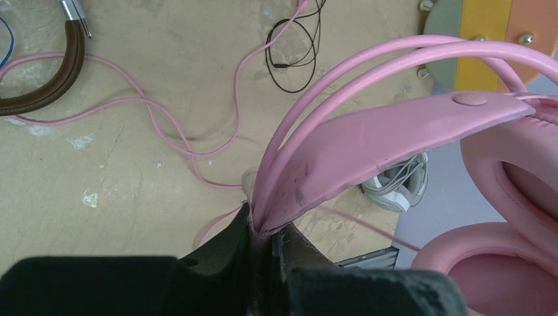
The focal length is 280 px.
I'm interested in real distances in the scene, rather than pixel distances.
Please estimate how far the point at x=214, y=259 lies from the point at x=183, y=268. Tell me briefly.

roughly 3.8cm

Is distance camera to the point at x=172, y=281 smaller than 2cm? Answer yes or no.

no

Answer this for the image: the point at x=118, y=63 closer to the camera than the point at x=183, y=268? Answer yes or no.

no

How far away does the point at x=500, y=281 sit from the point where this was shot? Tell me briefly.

Looks like 16.5cm.

